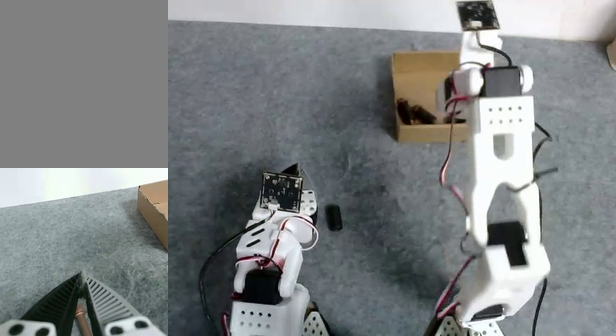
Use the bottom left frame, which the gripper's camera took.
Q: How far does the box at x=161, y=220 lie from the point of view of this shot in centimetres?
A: Maybe 25.4 cm.
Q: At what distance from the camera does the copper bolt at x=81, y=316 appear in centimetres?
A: 19.6 cm.
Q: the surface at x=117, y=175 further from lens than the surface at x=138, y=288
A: Yes.
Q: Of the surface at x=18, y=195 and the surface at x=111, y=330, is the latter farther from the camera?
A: No.
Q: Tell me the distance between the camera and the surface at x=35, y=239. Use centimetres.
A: That's 33.3 cm.
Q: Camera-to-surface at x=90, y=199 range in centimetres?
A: I'd estimate 41.2 cm.
